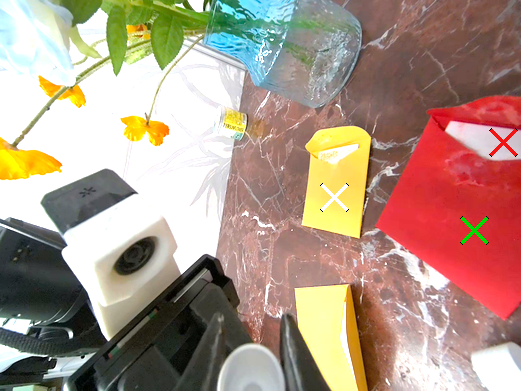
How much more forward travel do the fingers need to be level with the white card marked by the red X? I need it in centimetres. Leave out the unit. 9.3
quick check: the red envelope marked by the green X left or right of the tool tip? right
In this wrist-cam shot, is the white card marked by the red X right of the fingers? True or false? true
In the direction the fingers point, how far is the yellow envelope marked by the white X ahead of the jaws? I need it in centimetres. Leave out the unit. 20.5
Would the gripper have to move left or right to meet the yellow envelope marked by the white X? right
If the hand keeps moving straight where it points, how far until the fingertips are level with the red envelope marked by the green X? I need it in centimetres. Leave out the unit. 7.4
